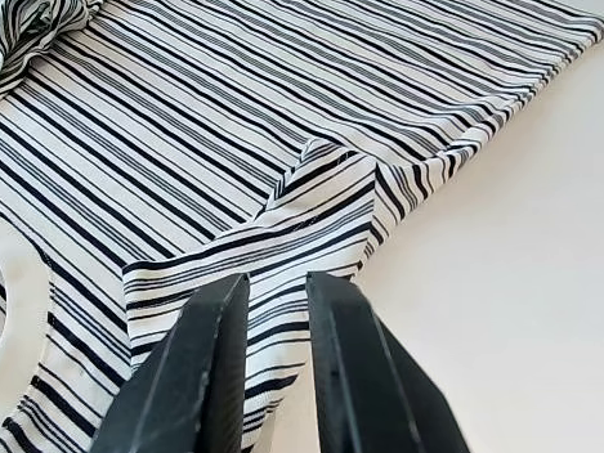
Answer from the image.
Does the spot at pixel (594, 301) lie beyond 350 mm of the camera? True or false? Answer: false
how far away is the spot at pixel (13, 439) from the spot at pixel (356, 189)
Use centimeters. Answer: ~16.9 cm
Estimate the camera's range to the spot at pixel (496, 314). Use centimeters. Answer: ~16.9 cm
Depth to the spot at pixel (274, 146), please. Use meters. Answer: ~0.217 m
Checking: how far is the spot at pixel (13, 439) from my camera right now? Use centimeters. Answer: ~12.6 cm
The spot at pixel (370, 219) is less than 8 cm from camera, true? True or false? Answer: false
